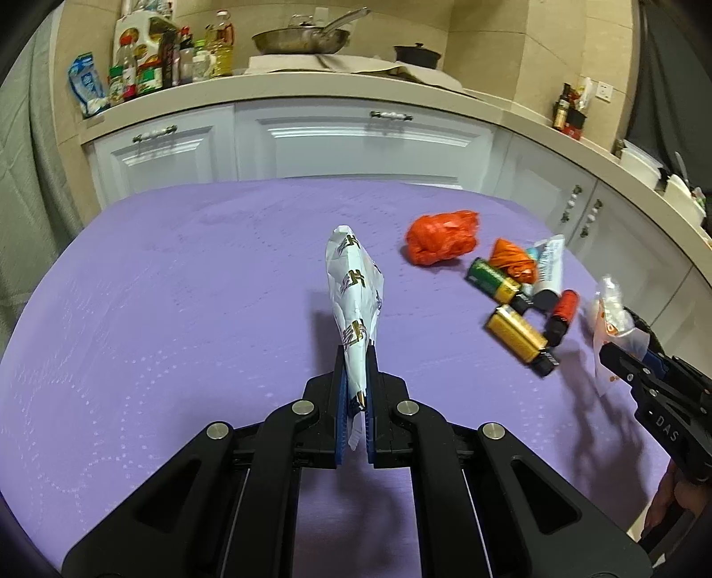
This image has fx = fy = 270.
What's the distance to the spot at pixel 248,334 from the camera position? Answer in meters. Tell me briefly. Estimated at 0.182 metres.
What's the depth of the spot at pixel 461,367 in this frame? Answer in meters. Tell me briefly. Approximately 0.181 metres.
What's the spatial distance between the spot at pixel 461,367 and the spot at pixel 224,375? Answer in meters. Tell me briefly. 0.162 metres or so.
Which is farther away in this picture, the spot at pixel 145,266 or the spot at pixel 171,395? Answer in a sentence. It's the spot at pixel 145,266.
I need to know which of the spot at pixel 224,375 and the spot at pixel 187,267 is farther from the camera. Tell me briefly. Farther: the spot at pixel 187,267
If you stretched a string from the spot at pixel 145,266 straight to the spot at pixel 417,165, how long would it be? Answer in meters. Tell me briefly. Best guess: 0.751 metres.
